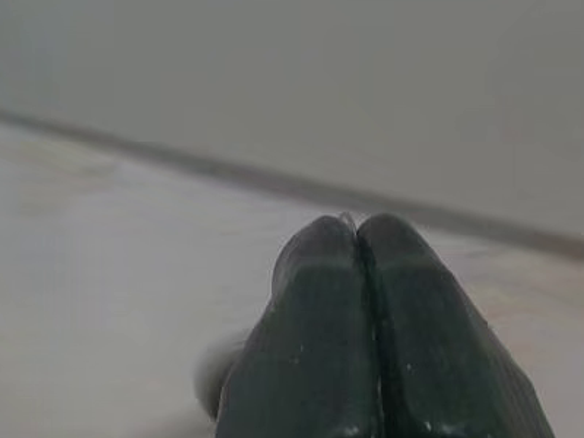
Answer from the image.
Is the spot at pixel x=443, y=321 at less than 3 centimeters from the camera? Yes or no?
No

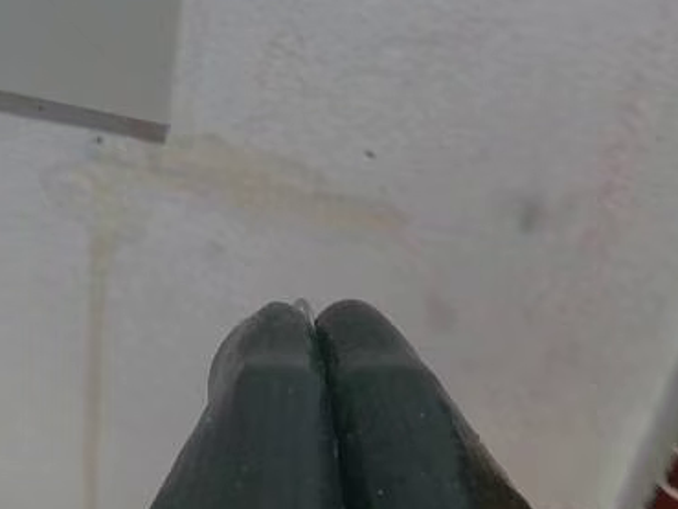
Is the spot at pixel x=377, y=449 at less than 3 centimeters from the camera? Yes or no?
No

